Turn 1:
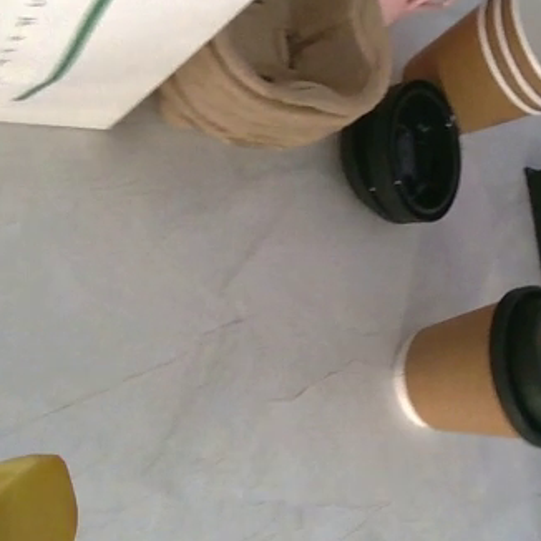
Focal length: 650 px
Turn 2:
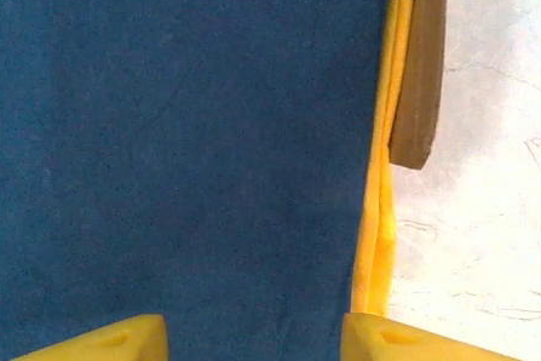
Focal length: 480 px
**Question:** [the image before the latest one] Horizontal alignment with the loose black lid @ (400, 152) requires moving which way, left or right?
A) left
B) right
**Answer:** B) right

